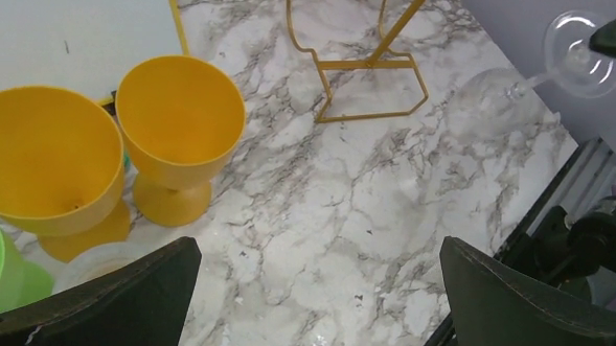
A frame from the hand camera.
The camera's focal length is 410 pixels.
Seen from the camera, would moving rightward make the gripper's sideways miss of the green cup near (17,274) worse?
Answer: Yes.
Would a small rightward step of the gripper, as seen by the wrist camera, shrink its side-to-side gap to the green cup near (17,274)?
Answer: No.
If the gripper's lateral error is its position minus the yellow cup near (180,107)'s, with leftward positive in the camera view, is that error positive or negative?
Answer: Negative.
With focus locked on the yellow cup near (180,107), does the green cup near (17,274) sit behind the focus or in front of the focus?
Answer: In front of the focus.
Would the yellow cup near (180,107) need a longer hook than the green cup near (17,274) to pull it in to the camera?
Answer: Yes.
